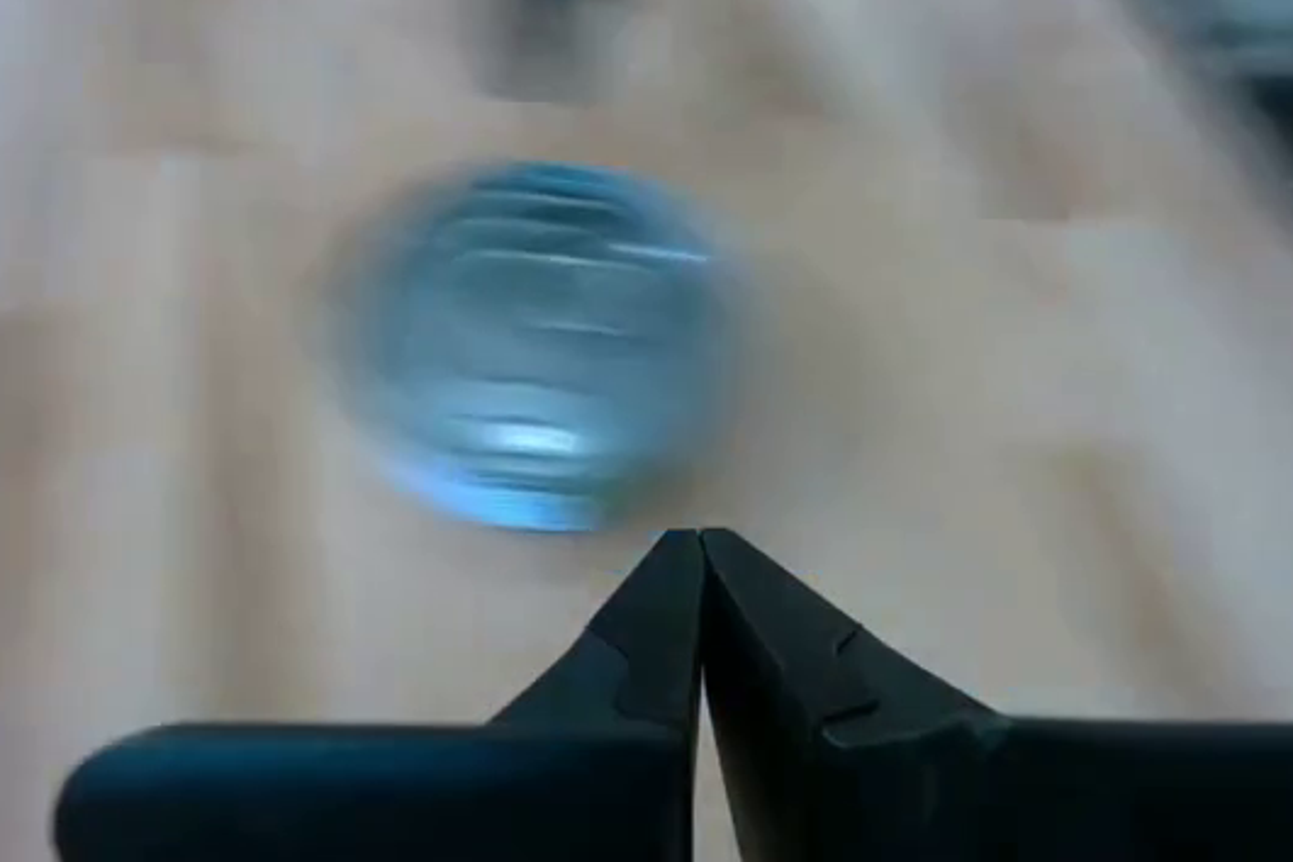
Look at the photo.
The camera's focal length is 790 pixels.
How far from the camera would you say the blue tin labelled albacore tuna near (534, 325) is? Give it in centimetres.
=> Roughly 21.0 centimetres.
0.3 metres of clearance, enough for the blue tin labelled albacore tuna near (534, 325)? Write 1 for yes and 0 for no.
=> 1
